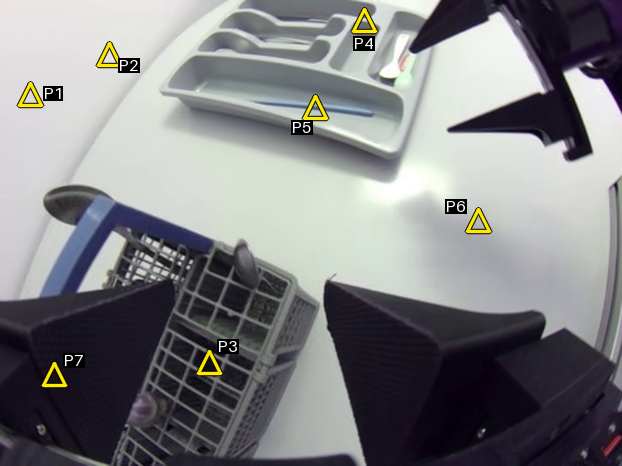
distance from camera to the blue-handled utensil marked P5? 35.5 cm
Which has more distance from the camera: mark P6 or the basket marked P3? mark P6
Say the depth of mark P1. 29.4 cm
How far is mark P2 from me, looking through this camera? 41.4 cm
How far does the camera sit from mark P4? 34.5 cm
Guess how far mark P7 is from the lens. 3.5 cm
